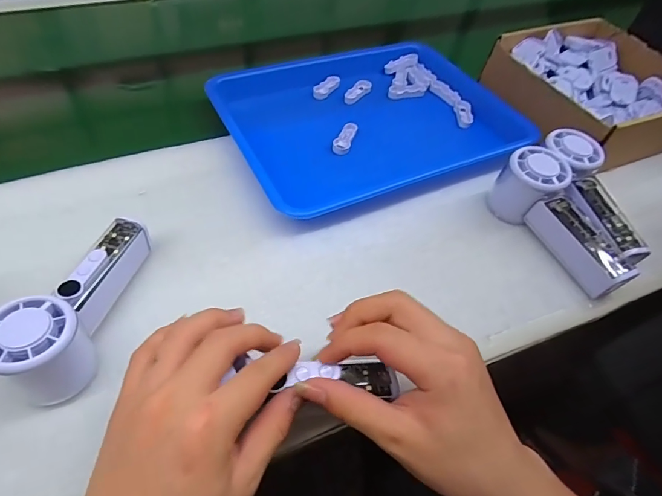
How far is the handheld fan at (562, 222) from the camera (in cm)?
38.2
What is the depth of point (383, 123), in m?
0.472
